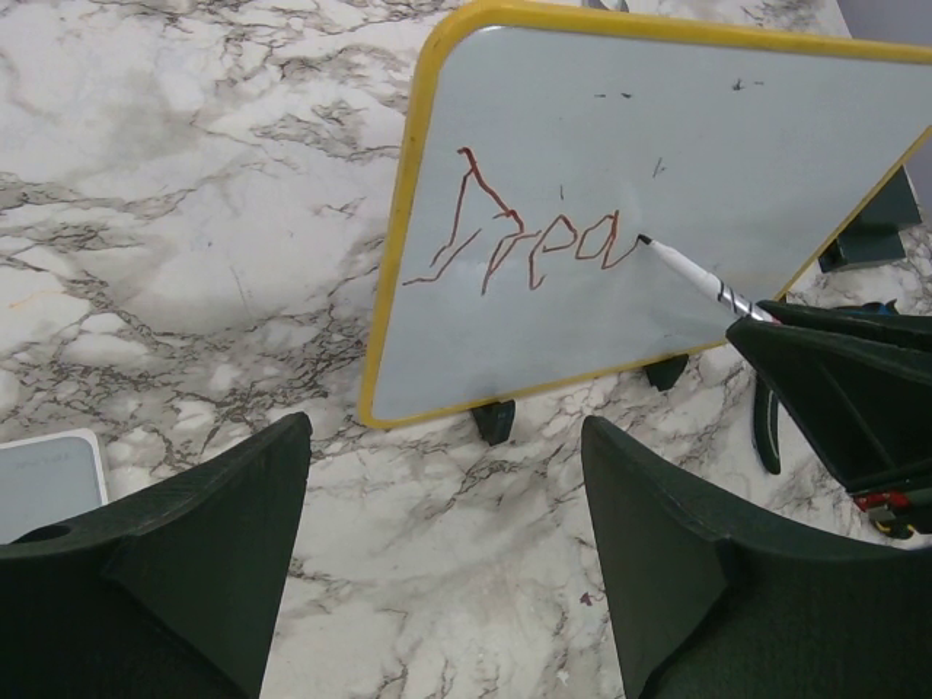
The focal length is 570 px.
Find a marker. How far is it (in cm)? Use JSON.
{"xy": [704, 280], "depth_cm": 25.3}
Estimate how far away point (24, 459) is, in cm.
23.5
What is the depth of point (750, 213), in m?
0.28
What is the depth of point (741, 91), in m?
0.21
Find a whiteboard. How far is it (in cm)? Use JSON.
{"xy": [571, 131], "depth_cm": 19.1}
